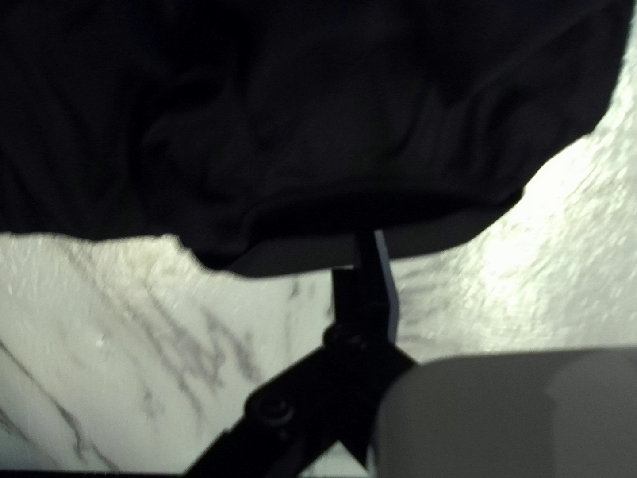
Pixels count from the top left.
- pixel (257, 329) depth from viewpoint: 332 mm
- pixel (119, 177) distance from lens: 258 mm
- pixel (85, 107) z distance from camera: 246 mm
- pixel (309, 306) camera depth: 321 mm
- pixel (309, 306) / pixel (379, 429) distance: 251 mm
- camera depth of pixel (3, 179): 260 mm
